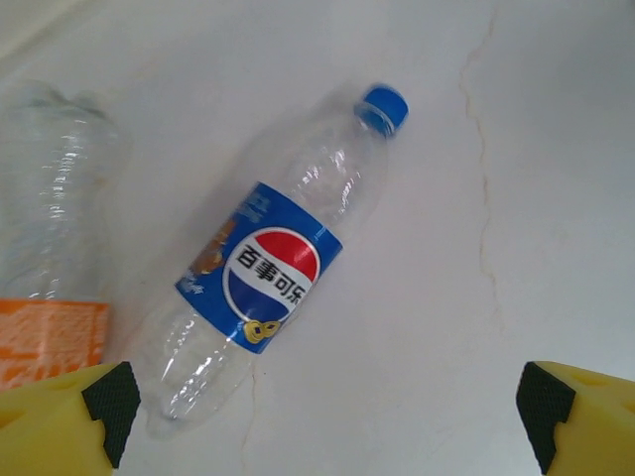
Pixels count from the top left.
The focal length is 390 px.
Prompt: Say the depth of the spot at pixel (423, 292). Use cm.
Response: 24.7 cm

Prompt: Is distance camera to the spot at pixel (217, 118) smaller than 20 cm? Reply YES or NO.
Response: NO

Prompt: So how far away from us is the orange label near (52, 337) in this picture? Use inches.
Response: 7.8 in

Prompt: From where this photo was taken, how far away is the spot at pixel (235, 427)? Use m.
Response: 0.238 m

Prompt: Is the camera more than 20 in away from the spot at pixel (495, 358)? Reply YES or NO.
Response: NO

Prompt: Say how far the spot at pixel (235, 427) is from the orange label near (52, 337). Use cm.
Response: 11.5 cm

